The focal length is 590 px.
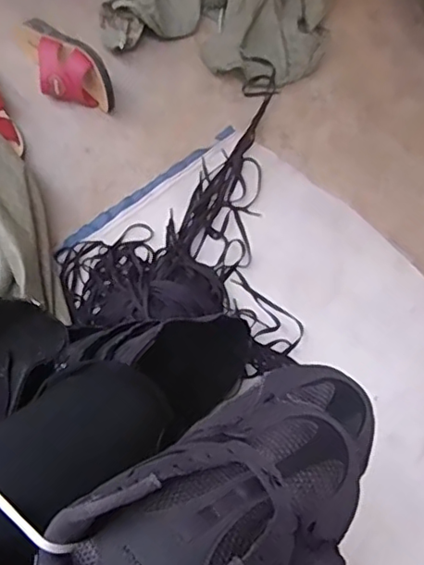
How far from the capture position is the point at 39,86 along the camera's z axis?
1030mm

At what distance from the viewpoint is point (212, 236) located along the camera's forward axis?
0.95 metres

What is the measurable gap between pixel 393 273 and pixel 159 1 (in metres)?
0.63

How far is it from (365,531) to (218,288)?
1.298ft

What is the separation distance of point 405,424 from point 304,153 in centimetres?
48.5

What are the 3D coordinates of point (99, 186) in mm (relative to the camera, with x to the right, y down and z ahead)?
(-187, -156, 980)

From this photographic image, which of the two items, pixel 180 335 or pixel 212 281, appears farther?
pixel 212 281

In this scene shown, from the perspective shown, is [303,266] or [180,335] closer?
[180,335]

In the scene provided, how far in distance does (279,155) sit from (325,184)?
3.56 inches

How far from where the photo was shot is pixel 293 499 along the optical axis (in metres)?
0.36

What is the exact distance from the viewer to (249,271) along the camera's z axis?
928mm

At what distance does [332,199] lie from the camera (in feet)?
3.27

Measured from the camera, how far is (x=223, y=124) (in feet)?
3.48

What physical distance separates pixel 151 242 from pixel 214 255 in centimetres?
10.0

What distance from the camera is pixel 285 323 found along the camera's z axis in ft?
2.92

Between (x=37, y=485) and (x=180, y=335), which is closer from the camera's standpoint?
(x=37, y=485)

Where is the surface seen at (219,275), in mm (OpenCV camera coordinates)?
(10, -9, 915)

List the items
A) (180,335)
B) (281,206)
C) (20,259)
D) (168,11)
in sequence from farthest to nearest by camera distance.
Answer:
(168,11), (281,206), (20,259), (180,335)

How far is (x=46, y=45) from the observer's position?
1.01m

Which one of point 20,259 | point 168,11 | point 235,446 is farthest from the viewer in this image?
point 168,11

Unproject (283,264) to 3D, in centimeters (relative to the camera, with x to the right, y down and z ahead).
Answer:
(10.9, -2.5, 94.0)

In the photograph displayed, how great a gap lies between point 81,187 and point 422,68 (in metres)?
0.64

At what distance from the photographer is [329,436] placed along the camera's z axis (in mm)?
382
